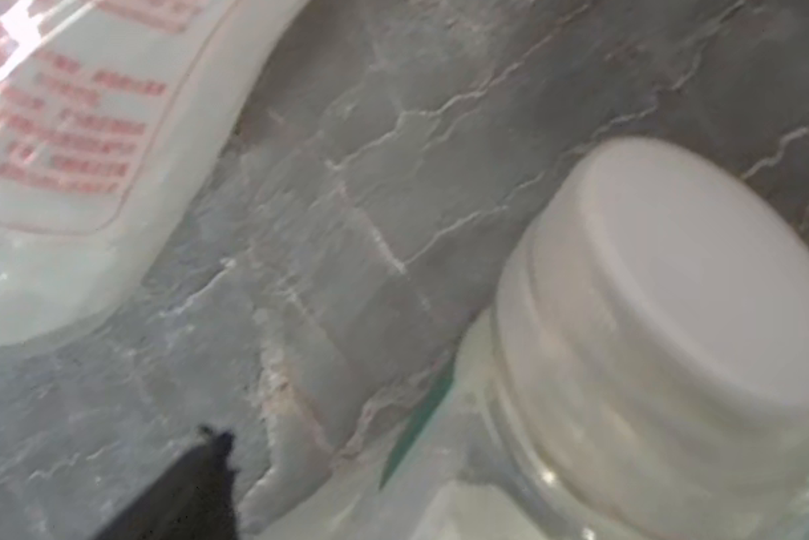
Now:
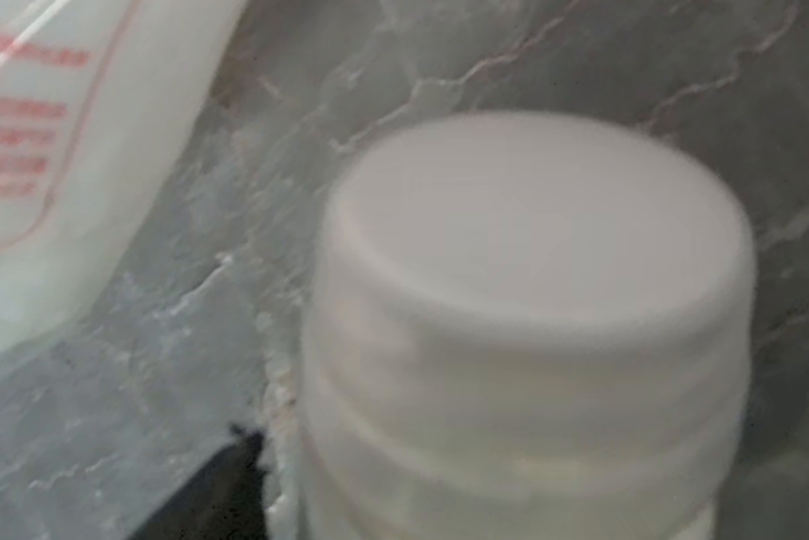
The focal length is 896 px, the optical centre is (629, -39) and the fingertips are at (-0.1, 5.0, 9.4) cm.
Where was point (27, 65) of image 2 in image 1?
[122, 94]
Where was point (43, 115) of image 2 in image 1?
[129, 131]
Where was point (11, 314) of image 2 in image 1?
[72, 297]
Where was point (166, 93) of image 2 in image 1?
[214, 118]
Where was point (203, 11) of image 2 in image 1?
[246, 54]
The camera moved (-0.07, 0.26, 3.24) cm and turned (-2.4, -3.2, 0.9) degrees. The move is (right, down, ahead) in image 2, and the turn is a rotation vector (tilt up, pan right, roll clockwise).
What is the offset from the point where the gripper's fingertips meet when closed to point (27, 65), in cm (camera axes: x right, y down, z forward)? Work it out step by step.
Match in image 1: (122, 94)
Lens distortion: small
Corrected for the turn = (122, 94) rotated by (2.4, 3.2, -0.9) degrees = (190, 60)
Disparity in x = 190 - 27 = 163 px
Pixels from centre = 190 - 629 = -439 px
Depth = (focal length * move right - pixels from centre * move ahead) / disparity = (896 * (-0.07) - (-439) * 3.24) / 163 = (-62.72 - (-1422.36)) / 163 = 1359.64 / 163 = 8.3 cm
Right of the camera = (x - centre x) * depth / focal length = (27 - 629) * 8.3 / 896 = -5.6 cm
Down from the camera = (y - centre y) * depth / focal length = (65 - (-39)) * 8.3 / 896 = 1.0 cm
Offset = (right, down, depth) - fingertips = (-5.6, 1.0, 8.3) - (-0.1, 5.0, 9.4) = (-5.5, -4.0, -1.1) cm
Would closing now pinch that exact spot? no
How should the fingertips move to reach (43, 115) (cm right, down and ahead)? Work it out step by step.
Match in image 1: (129, 131)
Lens distortion: small
Corrected for the turn = (129, 131) rotated by (2.4, 3.2, -0.9) degrees = (198, 95)
Disparity in x = 198 - 43 = 155 px
Pixels from centre = 198 - 629 = -431 px
Depth = (focal length * move right - pixels from centre * move ahead) / disparity = (896 * (-0.07) - (-431) * 3.24) / 155 = (-62.72 - (-1396.44)) / 155 = 1333.72 / 155 = 8.6 cm
Right of the camera = (x - centre x) * depth / focal length = (43 - 629) * 8.6 / 896 = -5.6 cm
Down from the camera = (y - centre y) * depth / focal length = (115 - (-39)) * 8.6 / 896 = 1.5 cm
Offset = (right, down, depth) - fingertips = (-5.6, 1.5, 8.6) - (-0.1, 5.0, 9.4) = (-5.5, -3.5, -0.8) cm
Would closing now pinch that exact spot? no
